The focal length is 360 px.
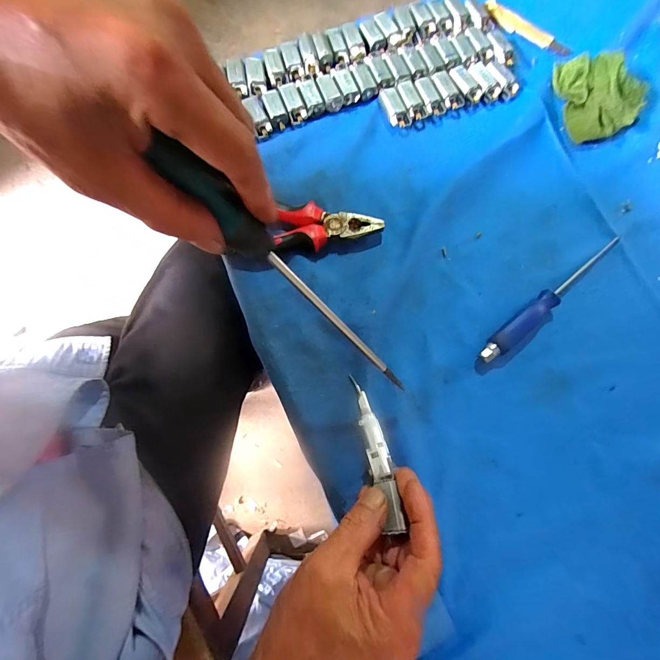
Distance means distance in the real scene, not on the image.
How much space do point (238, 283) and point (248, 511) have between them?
716 mm

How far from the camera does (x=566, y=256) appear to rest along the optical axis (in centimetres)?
35.1

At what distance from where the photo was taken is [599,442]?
307 mm

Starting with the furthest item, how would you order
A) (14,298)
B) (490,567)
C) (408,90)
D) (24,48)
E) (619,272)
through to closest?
1. (14,298)
2. (408,90)
3. (619,272)
4. (490,567)
5. (24,48)

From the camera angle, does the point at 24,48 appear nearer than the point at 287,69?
Yes

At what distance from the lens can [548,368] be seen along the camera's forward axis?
12.69 inches

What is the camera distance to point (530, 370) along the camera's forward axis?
32.1 centimetres

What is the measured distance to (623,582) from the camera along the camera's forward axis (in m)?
0.277

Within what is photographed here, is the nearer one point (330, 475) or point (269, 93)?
point (330, 475)

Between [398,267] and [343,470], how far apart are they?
0.609 ft

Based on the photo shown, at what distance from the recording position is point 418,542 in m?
0.220

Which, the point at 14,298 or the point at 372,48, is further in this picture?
the point at 14,298

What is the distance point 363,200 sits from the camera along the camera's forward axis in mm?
359

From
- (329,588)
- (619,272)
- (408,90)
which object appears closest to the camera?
(329,588)

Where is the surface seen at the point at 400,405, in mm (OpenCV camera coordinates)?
(60, 64, 308)

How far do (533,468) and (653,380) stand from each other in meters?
0.143

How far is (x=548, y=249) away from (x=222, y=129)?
1.084 feet

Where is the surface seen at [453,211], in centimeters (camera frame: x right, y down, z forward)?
(12.1, -11.7, 35.6)

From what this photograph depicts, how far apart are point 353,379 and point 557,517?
19.4cm

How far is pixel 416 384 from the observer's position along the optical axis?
1.032ft

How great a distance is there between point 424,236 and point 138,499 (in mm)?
349

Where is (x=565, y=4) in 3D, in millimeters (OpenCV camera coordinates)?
(292, -404, 450)

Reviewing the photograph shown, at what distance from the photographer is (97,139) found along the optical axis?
141 mm
